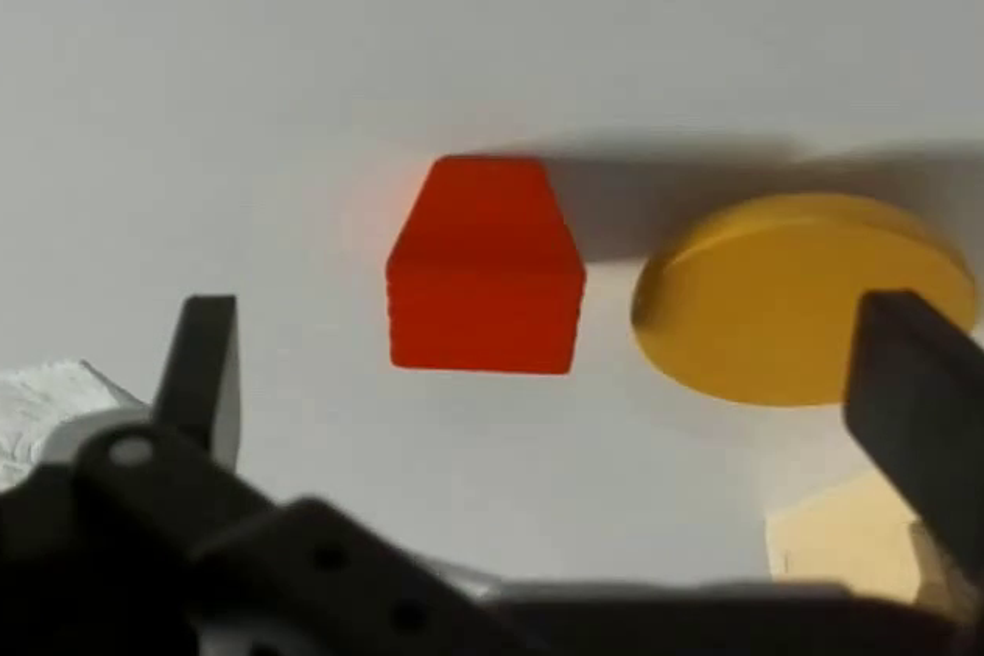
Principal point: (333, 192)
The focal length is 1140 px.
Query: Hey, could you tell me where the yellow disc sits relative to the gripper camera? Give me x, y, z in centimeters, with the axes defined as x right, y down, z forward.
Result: (9.2, 2.4, 25.5)
